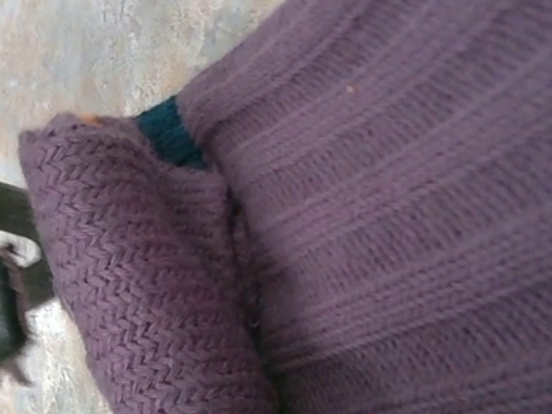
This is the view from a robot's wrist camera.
Q: Tell me the depth offset from the spot at (132, 263) to the spot at (217, 180).
A: 0.022 metres
Q: The spot at (504, 159) — depth?
A. 0.039 metres B. 0.023 metres C. 0.067 metres
A: C
Q: distance the spot at (313, 236) and the spot at (132, 263)
A. 0.161 metres B. 0.026 metres C. 0.088 metres D. 0.048 metres
A: B
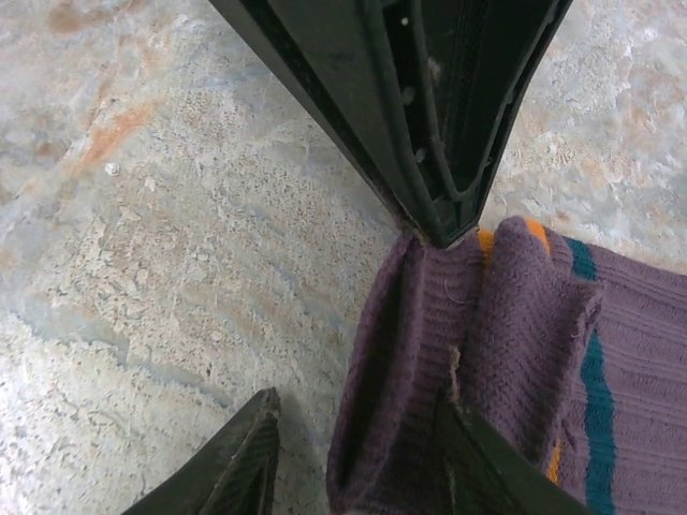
Q: Tell me the depth offset from the spot at (657, 239) to the spot at (629, 88).
A. 0.032 metres B. 0.007 metres C. 0.015 metres D. 0.068 metres
A: A
Q: The spot at (33, 388) — depth?
A. 0.054 metres B. 0.090 metres C. 0.148 metres D. 0.245 metres
A: B
Q: distance the spot at (624, 487) and the spot at (657, 239)
A. 0.194 metres B. 0.048 metres C. 0.024 metres D. 0.096 metres
A: D
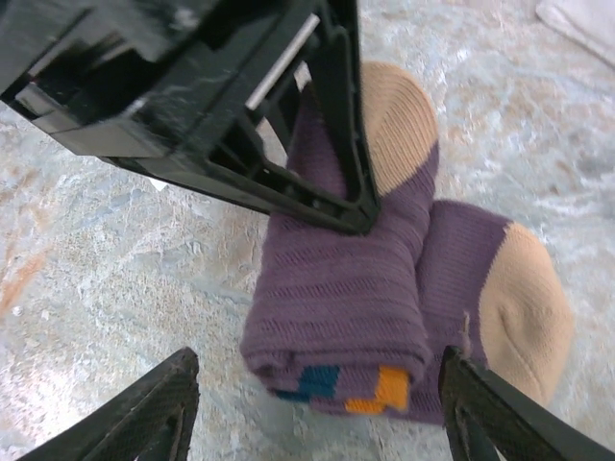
Q: Tell me the depth offset from the spot at (205, 186) to the spot at (282, 269).
A. 0.070 metres B. 0.265 metres C. 0.036 metres D. 0.136 metres
A: C
Q: The spot at (271, 286) — depth?
A. 0.057 metres B. 0.028 metres C. 0.116 metres D. 0.013 metres
A: C
Q: distance the spot at (42, 332) and the spot at (325, 306)
A. 0.384 metres B. 0.108 metres C. 0.725 metres D. 0.204 metres
A: B
